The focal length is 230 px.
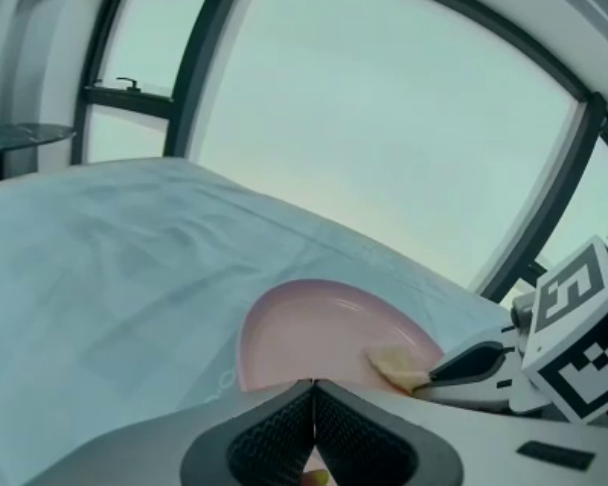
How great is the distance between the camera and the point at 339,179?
3.141 ft

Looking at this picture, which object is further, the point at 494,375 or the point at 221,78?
the point at 221,78

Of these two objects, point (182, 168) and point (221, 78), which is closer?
point (182, 168)

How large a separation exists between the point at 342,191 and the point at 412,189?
29.4 cm

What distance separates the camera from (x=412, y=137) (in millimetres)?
831

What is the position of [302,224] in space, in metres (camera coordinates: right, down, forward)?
(-0.004, -0.047, 0.582)

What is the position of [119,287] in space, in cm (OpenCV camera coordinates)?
(-19.3, 4.2, 20.2)

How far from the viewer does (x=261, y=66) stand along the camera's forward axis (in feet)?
2.876

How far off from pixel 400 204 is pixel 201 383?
95.1 centimetres

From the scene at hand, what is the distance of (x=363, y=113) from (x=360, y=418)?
100.0cm

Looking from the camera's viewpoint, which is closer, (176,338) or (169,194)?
(176,338)

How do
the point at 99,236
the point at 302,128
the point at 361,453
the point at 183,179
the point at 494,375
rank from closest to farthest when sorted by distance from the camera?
the point at 361,453, the point at 494,375, the point at 99,236, the point at 183,179, the point at 302,128

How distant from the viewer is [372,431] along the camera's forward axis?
5.7 centimetres

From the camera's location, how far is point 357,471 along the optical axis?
2.32 inches

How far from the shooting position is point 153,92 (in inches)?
39.93

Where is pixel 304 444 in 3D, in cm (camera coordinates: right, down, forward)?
(-0.1, 8.7, 7.8)

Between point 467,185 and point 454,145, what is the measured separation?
0.561 ft

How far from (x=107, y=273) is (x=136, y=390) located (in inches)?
5.69

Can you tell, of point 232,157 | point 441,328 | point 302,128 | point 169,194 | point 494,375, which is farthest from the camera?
point 232,157

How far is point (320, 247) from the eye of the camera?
0.492 m

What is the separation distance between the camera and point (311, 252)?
0.452 meters

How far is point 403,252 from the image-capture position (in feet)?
3.230

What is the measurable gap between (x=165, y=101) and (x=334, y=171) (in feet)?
2.957
